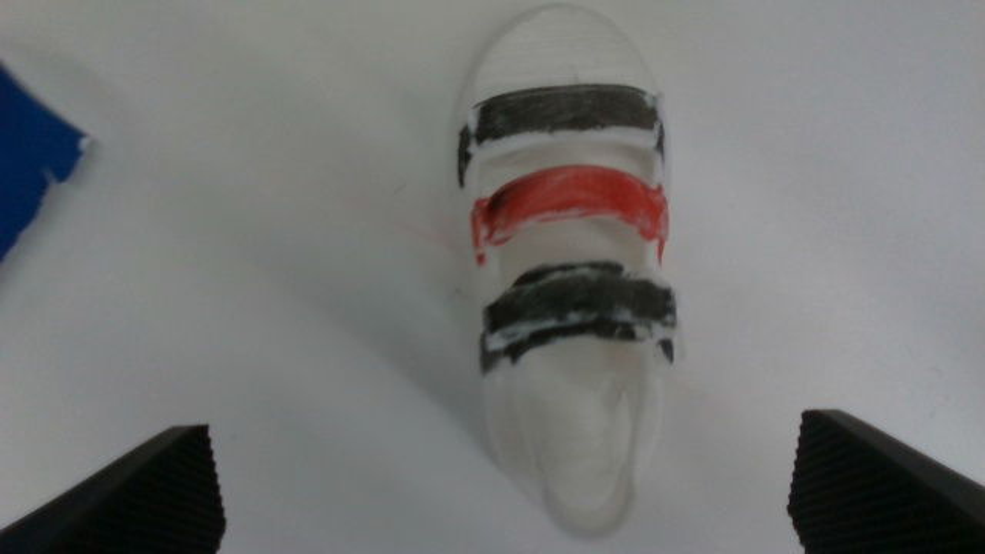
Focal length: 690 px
Say whether the shoe is less than 0.02 meters from the pincer tips. Return JSON.
=> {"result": false}
